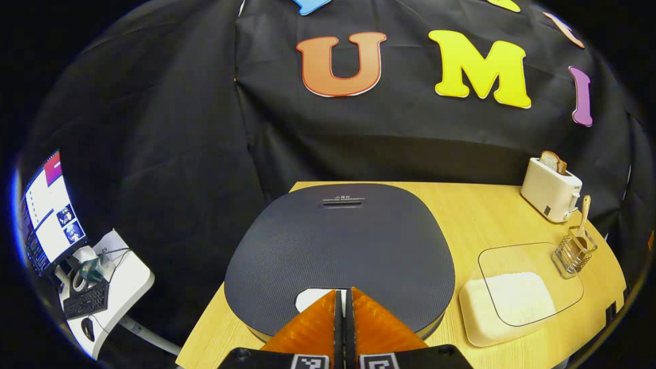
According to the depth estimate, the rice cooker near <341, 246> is 174 mm from the camera.
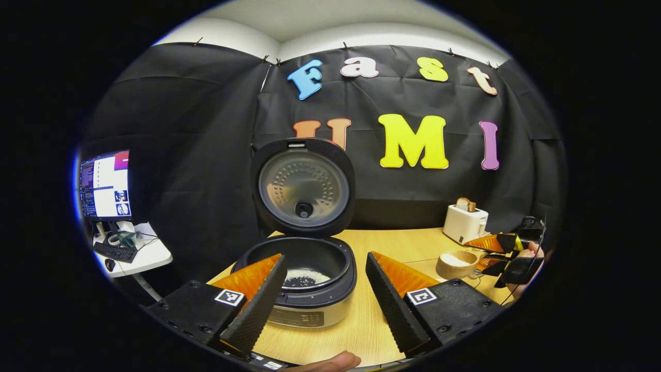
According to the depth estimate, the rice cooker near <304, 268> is 339 mm from the camera.
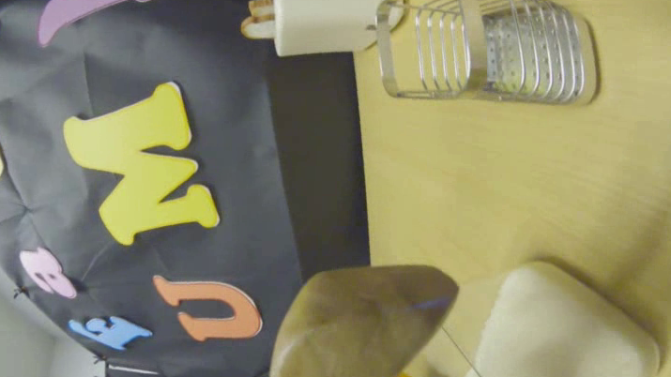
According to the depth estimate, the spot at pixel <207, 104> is 532 mm from the camera.
